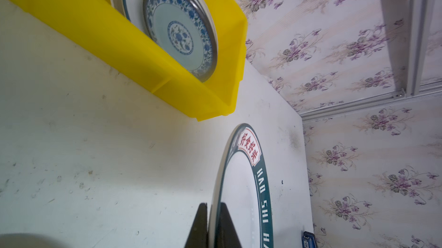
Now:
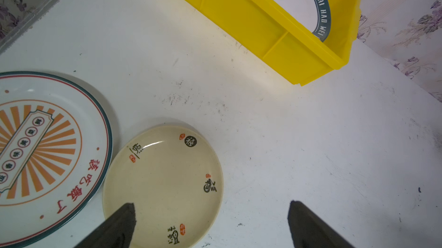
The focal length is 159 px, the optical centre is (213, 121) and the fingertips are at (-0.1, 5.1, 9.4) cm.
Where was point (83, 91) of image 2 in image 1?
out of view
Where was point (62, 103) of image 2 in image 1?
out of view
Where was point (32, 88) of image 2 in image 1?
out of view
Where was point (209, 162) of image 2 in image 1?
out of view
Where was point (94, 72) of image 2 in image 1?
out of view
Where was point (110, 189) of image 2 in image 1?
out of view
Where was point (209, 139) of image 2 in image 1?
[64, 238]
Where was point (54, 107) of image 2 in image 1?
out of view
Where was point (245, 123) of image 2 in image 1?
[129, 186]
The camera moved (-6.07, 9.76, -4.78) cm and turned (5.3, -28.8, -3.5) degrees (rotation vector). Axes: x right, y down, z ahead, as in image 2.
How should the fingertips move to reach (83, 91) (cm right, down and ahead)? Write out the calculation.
Match in image 1: out of view, so can't triangulate
Depth: about 20.3 cm
Right of the camera: about -16.6 cm
Down from the camera: about -3.6 cm
Offset = (right, down, depth) - fingertips = (-16.6, -3.6, 20.3) - (-0.1, 5.1, 9.4) = (-16.5, -8.7, 10.9) cm
Between the fingers? no
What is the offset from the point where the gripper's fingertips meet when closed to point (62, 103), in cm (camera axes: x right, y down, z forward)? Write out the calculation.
Match in image 1: out of view, so can't triangulate
Depth: about 20.1 cm
Right of the camera: about -19.2 cm
Down from the camera: about -2.1 cm
Offset = (right, down, depth) - fingertips = (-19.2, -2.1, 20.1) - (-0.1, 5.1, 9.4) = (-19.1, -7.2, 10.7) cm
Between the fingers? no
